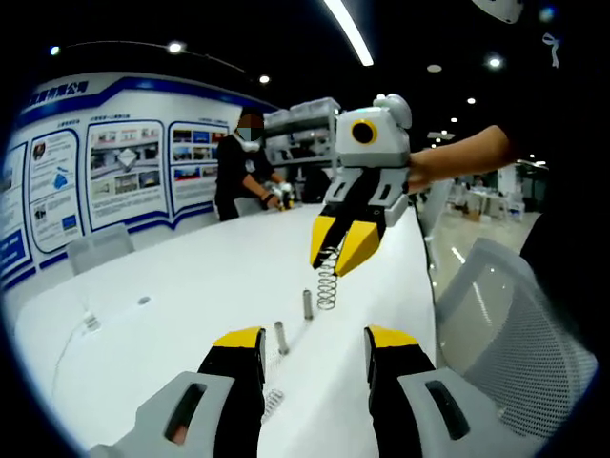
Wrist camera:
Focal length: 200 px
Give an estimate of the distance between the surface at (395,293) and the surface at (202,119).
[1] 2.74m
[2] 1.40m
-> [1]
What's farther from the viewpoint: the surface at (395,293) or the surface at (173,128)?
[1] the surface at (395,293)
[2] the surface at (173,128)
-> [2]
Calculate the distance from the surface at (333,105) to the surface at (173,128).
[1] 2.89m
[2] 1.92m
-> [2]
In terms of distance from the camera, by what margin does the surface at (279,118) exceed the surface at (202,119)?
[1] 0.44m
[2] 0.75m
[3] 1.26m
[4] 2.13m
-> [1]
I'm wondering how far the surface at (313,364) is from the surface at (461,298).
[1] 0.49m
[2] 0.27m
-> [2]
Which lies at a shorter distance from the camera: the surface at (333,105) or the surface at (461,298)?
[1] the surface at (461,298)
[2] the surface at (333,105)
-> [1]
